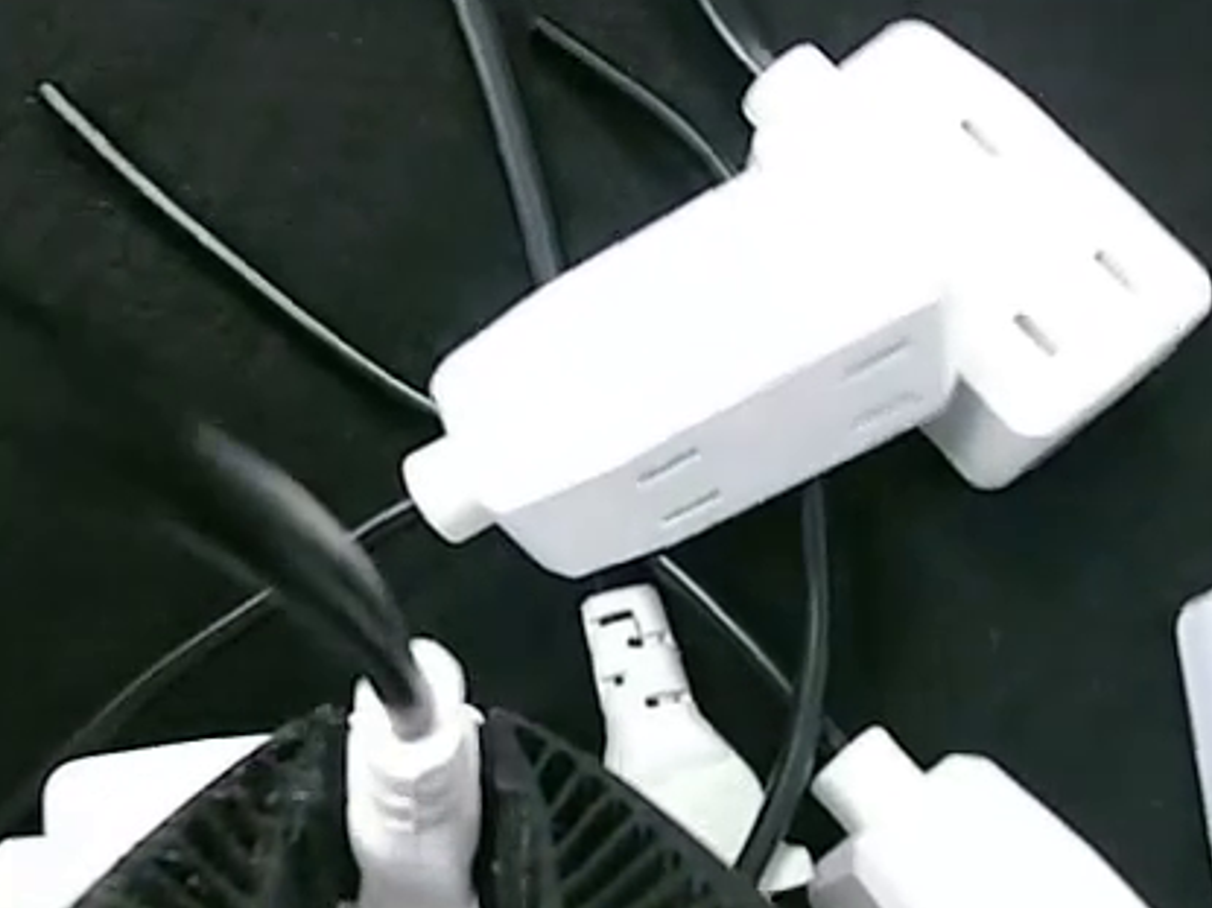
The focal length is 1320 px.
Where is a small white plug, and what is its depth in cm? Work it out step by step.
Position in the image: (413, 792)
Edges: (349, 807), (480, 801)
Span in the image = sqrt((480 - 349)**2 + (807 - 801)**2) = 131 px
Actual span ~ 1.2 cm
Distance = focal length * actual span / span in the image = 1320 * 1.2 / 131 = 12.1 cm
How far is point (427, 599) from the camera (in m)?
0.159
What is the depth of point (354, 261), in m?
0.166
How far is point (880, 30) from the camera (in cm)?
17.0
